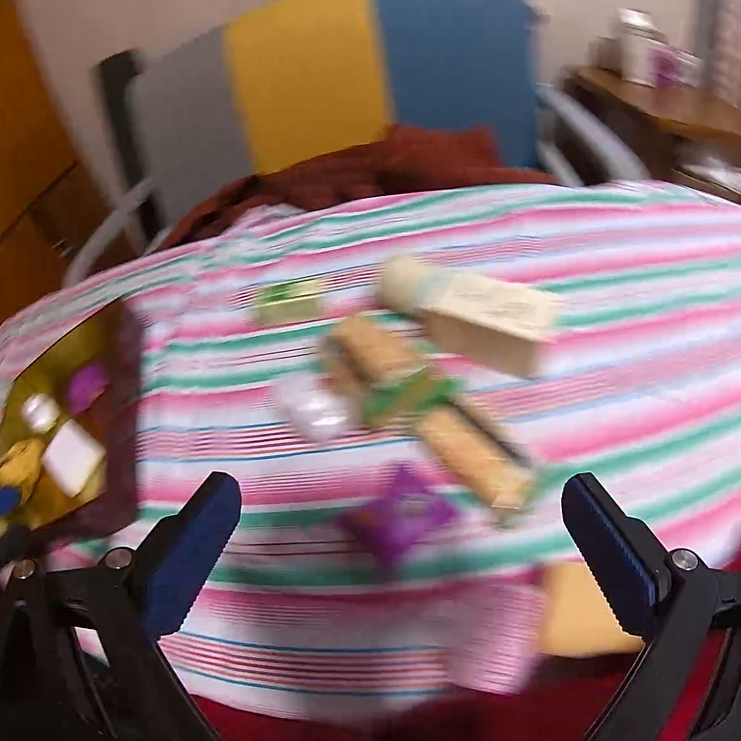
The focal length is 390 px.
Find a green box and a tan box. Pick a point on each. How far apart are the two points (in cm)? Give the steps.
Green box: at (288, 300), depth ≈ 35.8 cm
Tan box: at (491, 319), depth ≈ 28.2 cm
Difference across the image ≈ 17.5 cm
Depth difference = 35.8 − 28.2 = 7.6 cm
Straight-line distance = √(difference across the image² + depth difference²) = √(17.5² + 7.6²) = 19.1 cm
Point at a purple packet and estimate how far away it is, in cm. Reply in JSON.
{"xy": [399, 513], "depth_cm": 22.8}
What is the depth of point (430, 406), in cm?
27.9
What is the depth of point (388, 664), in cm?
18.8
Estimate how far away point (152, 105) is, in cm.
77.6
